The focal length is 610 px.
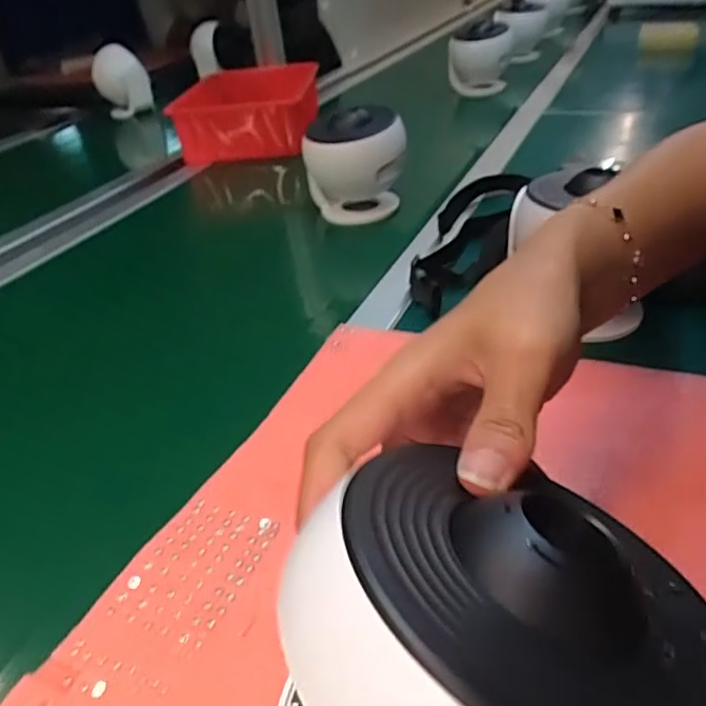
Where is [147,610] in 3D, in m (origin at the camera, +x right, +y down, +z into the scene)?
(-0.102, 0.128, 0.305)

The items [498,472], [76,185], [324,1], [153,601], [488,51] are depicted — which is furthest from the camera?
[324,1]

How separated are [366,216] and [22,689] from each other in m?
0.57

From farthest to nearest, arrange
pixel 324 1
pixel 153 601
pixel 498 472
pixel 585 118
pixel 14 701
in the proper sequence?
pixel 324 1 > pixel 585 118 > pixel 153 601 > pixel 14 701 > pixel 498 472

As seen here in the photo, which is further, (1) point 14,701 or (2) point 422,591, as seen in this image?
(1) point 14,701

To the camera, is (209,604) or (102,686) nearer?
(102,686)

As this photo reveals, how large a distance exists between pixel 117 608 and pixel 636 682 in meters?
0.26

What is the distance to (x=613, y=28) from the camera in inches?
56.56

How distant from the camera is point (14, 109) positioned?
146.0 centimetres

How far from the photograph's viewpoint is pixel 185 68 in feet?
5.22

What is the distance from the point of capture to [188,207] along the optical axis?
2.947 feet

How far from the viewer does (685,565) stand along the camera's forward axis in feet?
0.99

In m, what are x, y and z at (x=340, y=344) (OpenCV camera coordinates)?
(-0.010, -0.007, 0.482)

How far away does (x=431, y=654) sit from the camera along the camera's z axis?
0.363ft

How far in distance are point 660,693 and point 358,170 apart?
62.1 centimetres

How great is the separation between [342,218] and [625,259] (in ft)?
1.69

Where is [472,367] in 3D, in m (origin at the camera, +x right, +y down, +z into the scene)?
(0.040, 0.005, 0.204)

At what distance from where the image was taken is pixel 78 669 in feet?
0.93

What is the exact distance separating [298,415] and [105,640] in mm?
178

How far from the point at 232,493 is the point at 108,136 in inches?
50.15

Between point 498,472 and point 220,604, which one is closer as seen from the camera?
point 498,472

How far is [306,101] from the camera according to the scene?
1.21 metres

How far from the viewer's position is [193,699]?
0.27m
